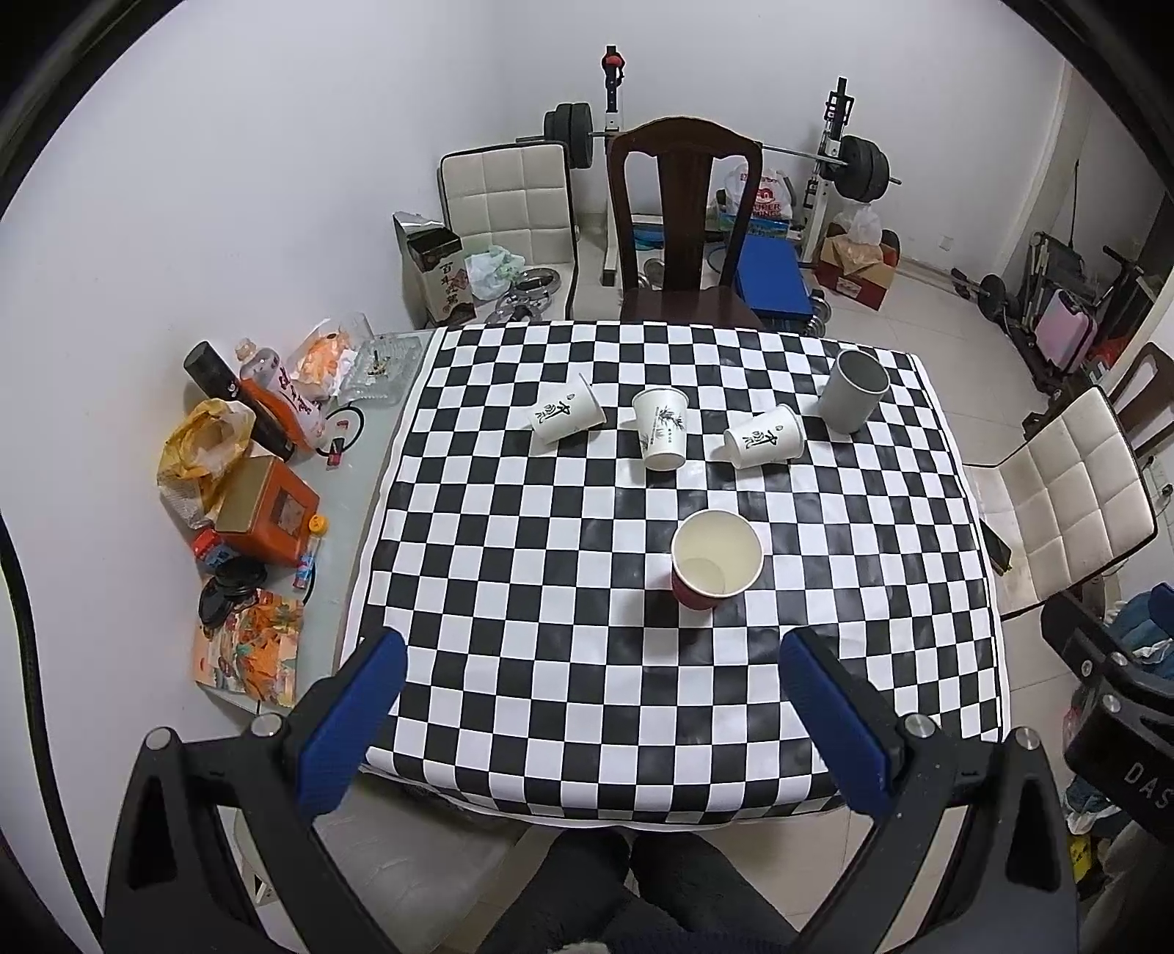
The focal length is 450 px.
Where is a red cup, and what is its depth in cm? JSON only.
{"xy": [716, 560], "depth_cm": 41.7}
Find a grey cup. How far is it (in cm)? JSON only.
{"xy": [852, 391], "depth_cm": 52.2}
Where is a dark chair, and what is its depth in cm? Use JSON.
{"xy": [687, 213], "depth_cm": 105.7}
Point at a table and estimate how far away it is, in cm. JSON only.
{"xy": [470, 742], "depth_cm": 42.0}
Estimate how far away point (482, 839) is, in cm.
57.5
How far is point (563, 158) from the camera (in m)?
1.06
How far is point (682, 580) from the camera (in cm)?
39.4
